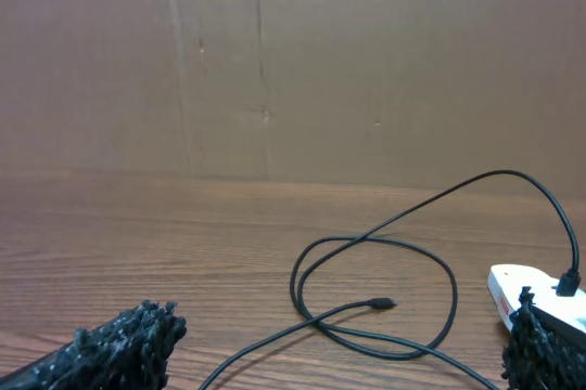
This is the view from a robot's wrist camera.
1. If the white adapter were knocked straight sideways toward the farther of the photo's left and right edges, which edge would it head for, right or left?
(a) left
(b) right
a
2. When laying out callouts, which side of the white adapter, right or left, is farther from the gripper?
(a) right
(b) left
a
